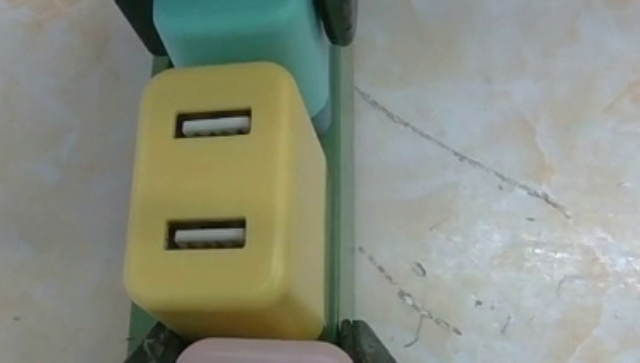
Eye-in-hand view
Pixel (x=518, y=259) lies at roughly 18.1 centimetres from the camera.
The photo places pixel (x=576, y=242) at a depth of 18.1 centimetres.
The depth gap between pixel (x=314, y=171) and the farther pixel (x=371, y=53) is 8.1 centimetres.
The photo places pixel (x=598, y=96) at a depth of 19.5 centimetres.
